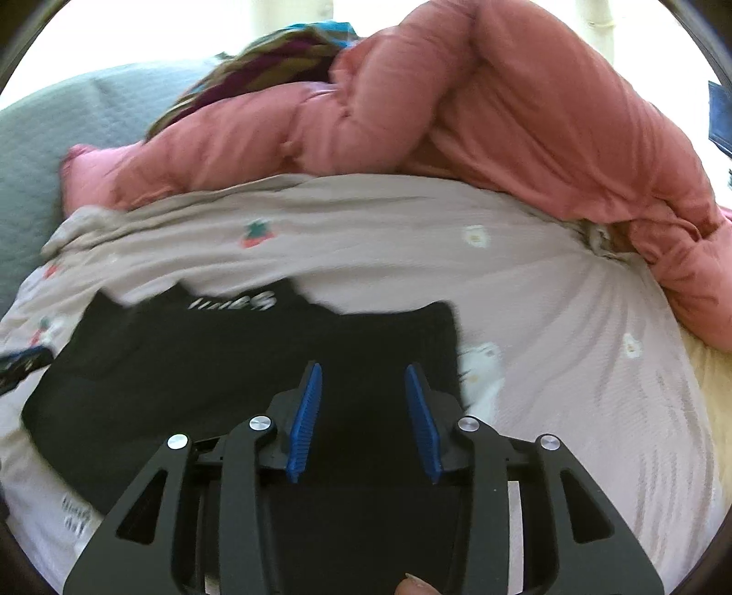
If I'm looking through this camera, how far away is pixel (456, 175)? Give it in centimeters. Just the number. 41.7
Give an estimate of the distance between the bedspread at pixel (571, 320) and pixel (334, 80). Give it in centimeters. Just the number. 49.1
